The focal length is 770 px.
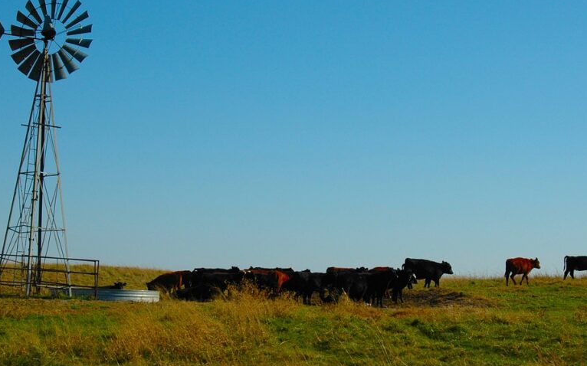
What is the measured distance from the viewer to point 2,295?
27.0m

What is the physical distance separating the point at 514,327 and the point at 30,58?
24.2 metres

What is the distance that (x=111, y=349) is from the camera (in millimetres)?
15231

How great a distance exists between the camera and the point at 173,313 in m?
19.4

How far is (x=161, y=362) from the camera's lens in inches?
570

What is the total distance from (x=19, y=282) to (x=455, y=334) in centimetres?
1946

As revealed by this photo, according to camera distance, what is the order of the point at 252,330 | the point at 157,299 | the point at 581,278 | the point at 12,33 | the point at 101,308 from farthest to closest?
the point at 581,278 > the point at 12,33 > the point at 157,299 > the point at 101,308 > the point at 252,330

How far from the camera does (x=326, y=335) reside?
17.0 meters

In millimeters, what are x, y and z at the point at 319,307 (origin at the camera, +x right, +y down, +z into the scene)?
(776, 3669, 22603)

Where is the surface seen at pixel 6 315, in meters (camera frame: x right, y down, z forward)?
(-7.33, 3.38, 19.41)

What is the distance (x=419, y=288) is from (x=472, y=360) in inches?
872

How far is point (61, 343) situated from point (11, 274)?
22.4m

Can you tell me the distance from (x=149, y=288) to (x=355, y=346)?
66.3 feet

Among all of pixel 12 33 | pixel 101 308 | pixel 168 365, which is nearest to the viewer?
pixel 168 365

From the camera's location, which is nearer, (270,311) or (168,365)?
(168,365)

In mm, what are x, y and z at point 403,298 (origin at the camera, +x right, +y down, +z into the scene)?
(4470, 4697, 31334)

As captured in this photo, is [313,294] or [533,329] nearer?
[533,329]

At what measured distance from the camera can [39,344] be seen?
15.6 m

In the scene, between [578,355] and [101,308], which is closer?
[578,355]

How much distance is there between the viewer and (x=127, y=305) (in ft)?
73.9

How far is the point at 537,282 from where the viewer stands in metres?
37.1

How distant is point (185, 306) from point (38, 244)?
12.0 meters

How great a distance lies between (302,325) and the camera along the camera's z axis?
59.6ft
